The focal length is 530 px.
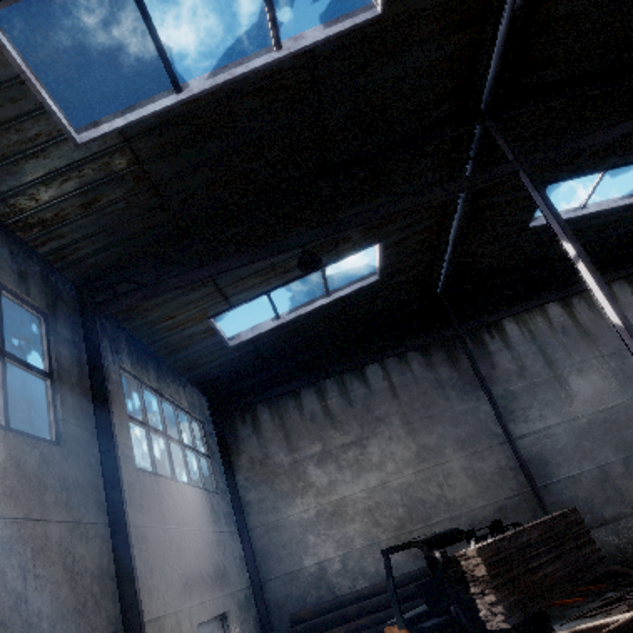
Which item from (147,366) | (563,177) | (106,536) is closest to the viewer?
(106,536)

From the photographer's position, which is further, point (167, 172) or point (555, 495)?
point (555, 495)

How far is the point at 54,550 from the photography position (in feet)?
20.2

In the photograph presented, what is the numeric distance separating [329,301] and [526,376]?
6444 millimetres

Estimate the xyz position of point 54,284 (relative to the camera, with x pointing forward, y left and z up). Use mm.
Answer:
(8355, 4218, 522)

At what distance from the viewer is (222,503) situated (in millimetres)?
14404

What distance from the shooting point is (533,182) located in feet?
29.6

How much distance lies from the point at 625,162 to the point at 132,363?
39.4 ft

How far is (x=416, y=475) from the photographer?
15360 mm

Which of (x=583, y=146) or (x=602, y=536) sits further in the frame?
(x=602, y=536)

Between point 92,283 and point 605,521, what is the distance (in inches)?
547

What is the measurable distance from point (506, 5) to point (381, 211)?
3.54m

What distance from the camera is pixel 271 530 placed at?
15175 mm

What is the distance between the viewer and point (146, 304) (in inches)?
422

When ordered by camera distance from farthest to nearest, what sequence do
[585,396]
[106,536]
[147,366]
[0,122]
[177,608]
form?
[585,396]
[147,366]
[177,608]
[106,536]
[0,122]

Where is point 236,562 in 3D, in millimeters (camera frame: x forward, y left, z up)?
(13836, 2081, -6217)

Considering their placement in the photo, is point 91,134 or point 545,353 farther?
point 545,353

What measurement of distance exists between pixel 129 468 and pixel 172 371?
15.9 feet

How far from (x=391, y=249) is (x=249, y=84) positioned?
6926 mm

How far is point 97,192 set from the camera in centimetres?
761

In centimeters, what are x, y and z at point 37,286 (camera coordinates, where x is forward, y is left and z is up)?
(778, 418, 46)

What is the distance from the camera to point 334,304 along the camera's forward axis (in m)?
14.7

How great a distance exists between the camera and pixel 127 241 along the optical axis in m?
8.81
